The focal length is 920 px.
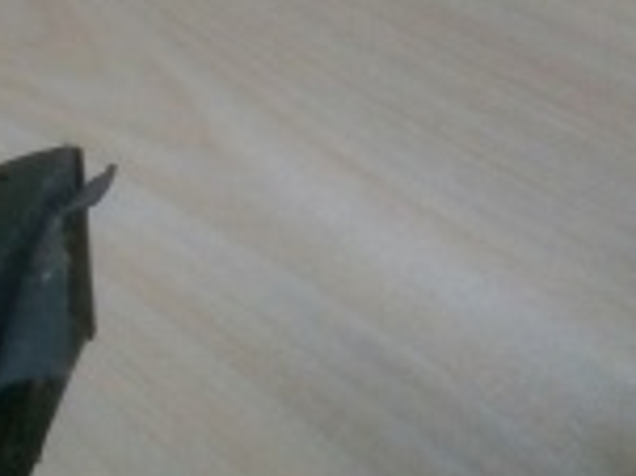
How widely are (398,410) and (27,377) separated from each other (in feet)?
0.21

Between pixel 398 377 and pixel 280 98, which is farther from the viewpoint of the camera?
pixel 280 98

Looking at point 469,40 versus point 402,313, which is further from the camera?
point 469,40

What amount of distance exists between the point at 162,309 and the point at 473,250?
50 mm

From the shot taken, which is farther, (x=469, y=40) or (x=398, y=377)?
(x=469, y=40)

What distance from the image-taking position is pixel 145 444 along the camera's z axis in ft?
0.45

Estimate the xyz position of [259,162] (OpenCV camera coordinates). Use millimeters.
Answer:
(-10, -13, 157)

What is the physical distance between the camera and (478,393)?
0.434ft

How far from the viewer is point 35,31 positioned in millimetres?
182

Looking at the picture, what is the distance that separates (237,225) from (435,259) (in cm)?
3.3

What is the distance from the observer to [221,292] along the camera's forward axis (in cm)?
14.7

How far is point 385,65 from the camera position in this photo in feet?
0.53

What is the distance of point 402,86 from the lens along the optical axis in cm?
15.9

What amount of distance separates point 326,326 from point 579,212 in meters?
0.04

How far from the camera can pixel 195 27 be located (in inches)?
6.84

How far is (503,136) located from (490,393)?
0.141 feet

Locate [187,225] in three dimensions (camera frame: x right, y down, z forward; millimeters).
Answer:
(-22, -2, 154)

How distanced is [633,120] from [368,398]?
2.43 inches

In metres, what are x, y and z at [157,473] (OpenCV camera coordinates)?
(-0.023, 0.034, 0.136)

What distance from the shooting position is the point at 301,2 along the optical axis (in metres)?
0.17

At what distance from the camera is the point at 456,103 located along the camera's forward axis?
0.15 meters
